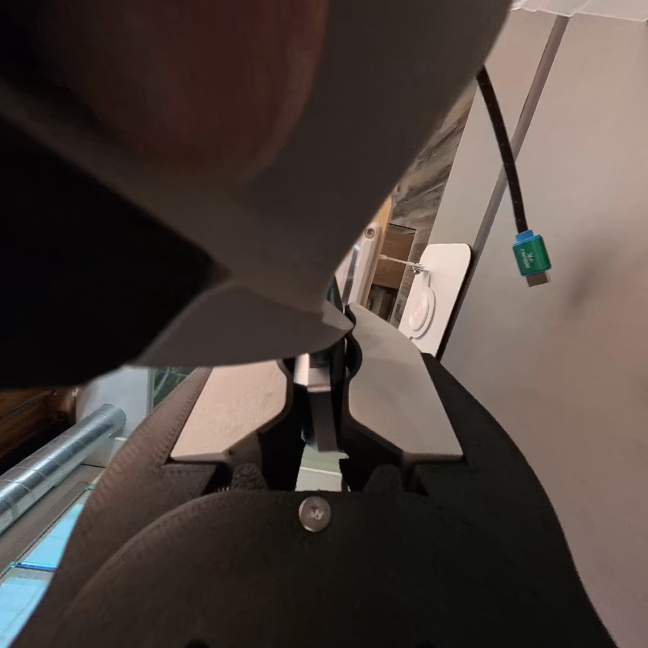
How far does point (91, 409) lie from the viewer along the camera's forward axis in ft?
9.841

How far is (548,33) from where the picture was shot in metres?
0.294

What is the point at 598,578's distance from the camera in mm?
157

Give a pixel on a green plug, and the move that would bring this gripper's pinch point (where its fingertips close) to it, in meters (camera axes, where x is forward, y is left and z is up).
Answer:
[531,261], offset (0.045, -0.145, 0.036)

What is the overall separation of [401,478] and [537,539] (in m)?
0.025

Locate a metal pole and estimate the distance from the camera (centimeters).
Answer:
[59,449], 235.7 centimeters

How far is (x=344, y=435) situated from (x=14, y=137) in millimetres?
78

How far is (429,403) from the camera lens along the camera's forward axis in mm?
77

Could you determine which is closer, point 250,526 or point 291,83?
point 291,83

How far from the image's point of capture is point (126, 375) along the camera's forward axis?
9.541 feet

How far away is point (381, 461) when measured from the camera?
0.222 ft

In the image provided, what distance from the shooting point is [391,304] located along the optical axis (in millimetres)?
2896

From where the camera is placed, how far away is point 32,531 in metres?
2.355

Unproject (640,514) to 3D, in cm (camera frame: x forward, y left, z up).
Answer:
(14.5, -16.8, -10.1)

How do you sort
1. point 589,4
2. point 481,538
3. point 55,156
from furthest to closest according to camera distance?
1. point 589,4
2. point 481,538
3. point 55,156

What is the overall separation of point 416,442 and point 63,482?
13.655 feet

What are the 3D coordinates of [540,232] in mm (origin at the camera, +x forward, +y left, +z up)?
(249, -199, 84)

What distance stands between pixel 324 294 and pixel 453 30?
0.032m

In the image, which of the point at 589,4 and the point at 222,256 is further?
the point at 589,4
